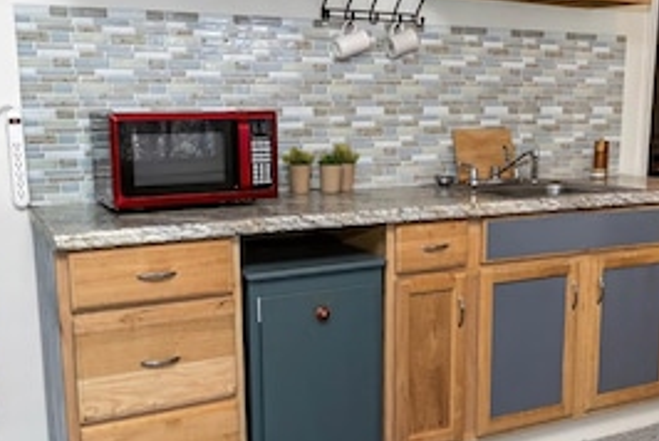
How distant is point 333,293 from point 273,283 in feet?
0.62

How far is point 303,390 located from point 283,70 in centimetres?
118

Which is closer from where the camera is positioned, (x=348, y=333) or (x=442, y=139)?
(x=348, y=333)

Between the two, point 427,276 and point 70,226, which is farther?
point 427,276

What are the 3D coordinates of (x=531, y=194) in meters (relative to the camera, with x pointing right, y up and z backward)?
(0.78, 0.10, -3.07)

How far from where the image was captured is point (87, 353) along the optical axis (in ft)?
6.87

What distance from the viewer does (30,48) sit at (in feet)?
8.34

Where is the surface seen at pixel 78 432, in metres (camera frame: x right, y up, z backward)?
(-0.66, -0.56, -2.12)

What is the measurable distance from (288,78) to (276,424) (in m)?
1.26

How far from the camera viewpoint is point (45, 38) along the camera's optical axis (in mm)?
2557

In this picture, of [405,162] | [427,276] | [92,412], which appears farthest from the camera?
[405,162]

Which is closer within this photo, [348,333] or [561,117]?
[348,333]

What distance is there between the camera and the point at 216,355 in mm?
2244

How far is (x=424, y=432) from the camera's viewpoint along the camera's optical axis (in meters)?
2.60

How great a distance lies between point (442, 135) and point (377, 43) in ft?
1.53

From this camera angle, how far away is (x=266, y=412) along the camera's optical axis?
2.31 metres

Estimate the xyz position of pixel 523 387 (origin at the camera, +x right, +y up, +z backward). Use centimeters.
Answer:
(68, -58, -275)

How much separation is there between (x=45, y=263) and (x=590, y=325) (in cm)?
185

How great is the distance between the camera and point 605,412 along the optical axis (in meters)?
2.99

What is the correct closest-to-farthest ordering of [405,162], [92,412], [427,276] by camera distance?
[92,412] → [427,276] → [405,162]

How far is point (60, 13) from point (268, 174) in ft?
2.70

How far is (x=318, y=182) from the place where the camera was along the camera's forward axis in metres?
2.97

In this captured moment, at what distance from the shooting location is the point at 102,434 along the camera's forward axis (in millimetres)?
2142
